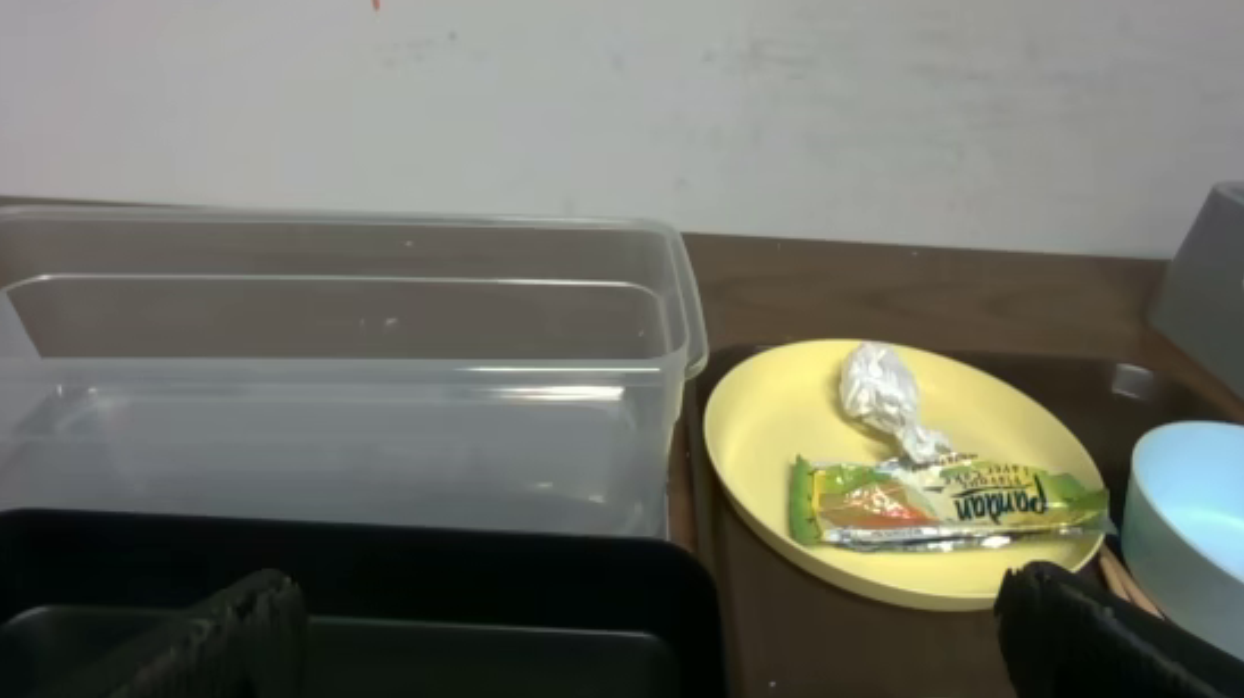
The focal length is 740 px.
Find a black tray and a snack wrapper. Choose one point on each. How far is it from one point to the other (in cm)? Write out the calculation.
Black tray: pixel (499, 640), depth ≈ 27.2 cm
Snack wrapper: pixel (958, 501), depth ≈ 33.4 cm
Gap across the image ≈ 19.9 cm
Depth gap = 33.4 − 27.2 = 6.2 cm
Straight-line distance = √(gap across the image² + depth gap²) = √(19.9² + 6.2²) = 20.8 cm
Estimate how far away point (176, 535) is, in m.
0.265
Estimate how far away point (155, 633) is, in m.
0.074
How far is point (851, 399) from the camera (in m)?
0.380
